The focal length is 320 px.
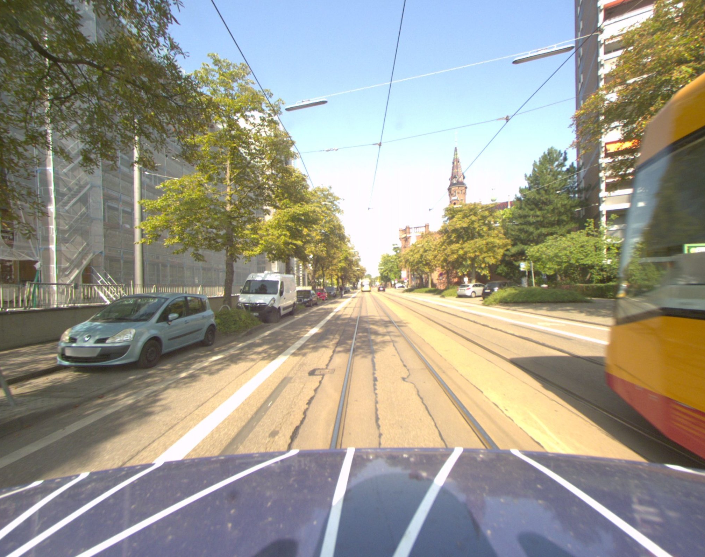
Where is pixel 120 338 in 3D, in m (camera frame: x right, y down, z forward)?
(-4.56, 1.18, 6.20)

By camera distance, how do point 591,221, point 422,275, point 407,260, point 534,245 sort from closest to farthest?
point 591,221 → point 534,245 → point 407,260 → point 422,275

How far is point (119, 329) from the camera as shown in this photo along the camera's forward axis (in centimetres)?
651

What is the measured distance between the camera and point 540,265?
27856mm

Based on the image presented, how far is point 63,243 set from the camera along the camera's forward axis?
16905 mm

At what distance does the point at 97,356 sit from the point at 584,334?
1235 cm

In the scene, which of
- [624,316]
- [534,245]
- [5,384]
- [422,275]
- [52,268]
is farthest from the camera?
[422,275]

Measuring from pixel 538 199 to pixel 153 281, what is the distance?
117 feet

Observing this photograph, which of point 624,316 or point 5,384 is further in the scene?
point 624,316

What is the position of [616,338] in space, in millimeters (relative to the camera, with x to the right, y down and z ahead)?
(7335, 1676, 8836)

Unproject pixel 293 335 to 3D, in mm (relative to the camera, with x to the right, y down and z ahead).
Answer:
(-2118, 2055, 11300)

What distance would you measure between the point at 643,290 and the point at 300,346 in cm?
2025

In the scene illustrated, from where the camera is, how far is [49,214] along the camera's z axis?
690 inches

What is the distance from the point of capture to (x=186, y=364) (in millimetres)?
7601

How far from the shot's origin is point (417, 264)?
191ft

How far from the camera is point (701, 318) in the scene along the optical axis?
32.1 ft

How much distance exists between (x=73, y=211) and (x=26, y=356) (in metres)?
13.2

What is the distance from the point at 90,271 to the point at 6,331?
13.3 meters

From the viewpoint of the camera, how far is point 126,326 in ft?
21.9

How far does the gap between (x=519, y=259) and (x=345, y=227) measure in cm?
1992

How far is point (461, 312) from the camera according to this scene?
55.8 feet

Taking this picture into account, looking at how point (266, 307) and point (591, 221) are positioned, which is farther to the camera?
point (591, 221)

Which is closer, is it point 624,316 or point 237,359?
point 237,359
